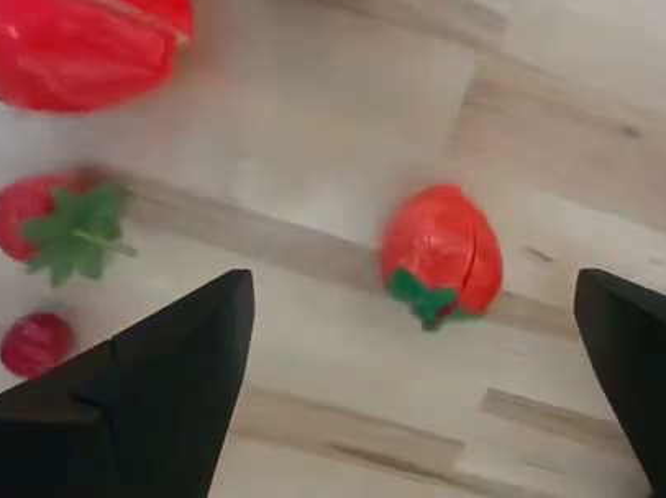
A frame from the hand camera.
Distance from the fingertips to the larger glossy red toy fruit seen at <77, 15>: 12.0 centimetres.
